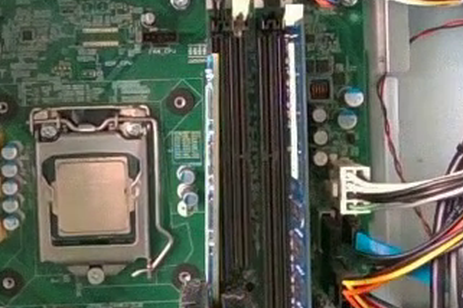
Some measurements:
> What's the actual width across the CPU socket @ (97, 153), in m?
~0.050 m
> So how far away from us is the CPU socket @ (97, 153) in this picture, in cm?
~23.9 cm
